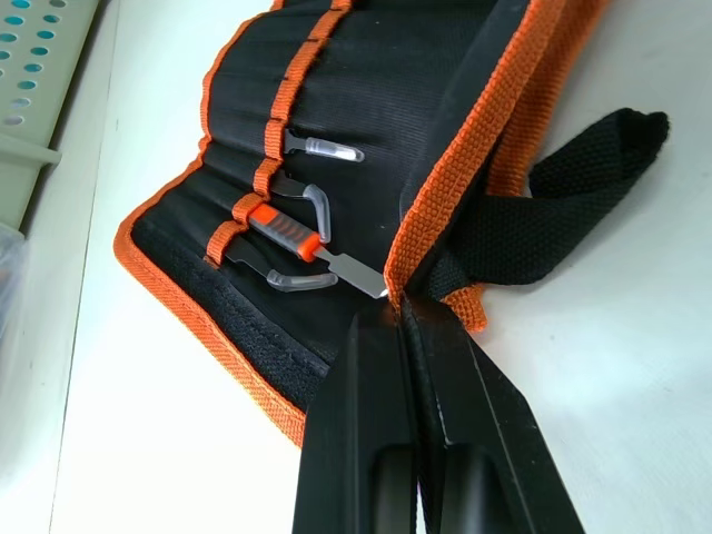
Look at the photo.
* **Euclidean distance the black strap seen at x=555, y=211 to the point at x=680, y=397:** 2 inches
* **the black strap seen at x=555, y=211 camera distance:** 4 inches
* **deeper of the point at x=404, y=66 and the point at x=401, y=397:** the point at x=404, y=66
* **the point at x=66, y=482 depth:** 7 inches
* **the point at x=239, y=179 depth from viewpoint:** 6 inches
